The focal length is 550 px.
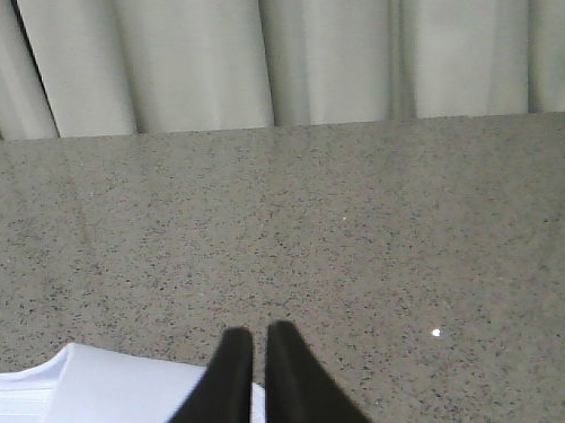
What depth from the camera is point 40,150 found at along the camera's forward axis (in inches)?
25.10

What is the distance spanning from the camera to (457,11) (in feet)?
1.93

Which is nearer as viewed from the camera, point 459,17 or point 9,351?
point 9,351

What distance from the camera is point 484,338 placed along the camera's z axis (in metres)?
0.36

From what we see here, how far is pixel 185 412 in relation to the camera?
0.263 feet

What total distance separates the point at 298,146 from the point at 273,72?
96 millimetres

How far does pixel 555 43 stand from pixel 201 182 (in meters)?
0.41

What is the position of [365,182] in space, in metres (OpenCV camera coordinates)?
(0.080, -0.028, 0.537)

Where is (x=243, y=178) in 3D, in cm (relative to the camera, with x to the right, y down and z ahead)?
(-4.0, -3.3, 55.7)

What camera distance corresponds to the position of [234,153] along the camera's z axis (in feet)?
1.98

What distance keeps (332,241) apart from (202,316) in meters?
0.13

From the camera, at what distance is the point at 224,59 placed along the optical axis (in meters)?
0.61

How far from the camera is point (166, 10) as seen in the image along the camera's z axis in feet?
1.99

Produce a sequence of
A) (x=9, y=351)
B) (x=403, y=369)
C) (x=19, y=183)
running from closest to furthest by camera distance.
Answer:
1. (x=403, y=369)
2. (x=9, y=351)
3. (x=19, y=183)

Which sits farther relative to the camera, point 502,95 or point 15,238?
point 502,95

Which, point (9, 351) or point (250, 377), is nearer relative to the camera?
point (250, 377)

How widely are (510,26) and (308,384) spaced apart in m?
0.60

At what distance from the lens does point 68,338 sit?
384 mm

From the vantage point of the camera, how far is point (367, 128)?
25.02 inches

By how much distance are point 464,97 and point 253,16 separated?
252 millimetres

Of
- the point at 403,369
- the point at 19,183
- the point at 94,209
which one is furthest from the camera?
the point at 19,183

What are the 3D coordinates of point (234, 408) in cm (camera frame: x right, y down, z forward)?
(-0.7, 2.9, 8.1)

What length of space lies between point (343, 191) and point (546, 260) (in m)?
0.18
